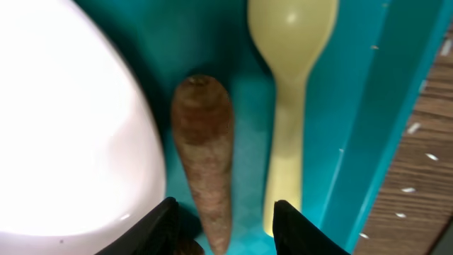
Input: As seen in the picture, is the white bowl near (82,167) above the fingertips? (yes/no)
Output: Yes
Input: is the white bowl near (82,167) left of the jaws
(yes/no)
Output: Yes
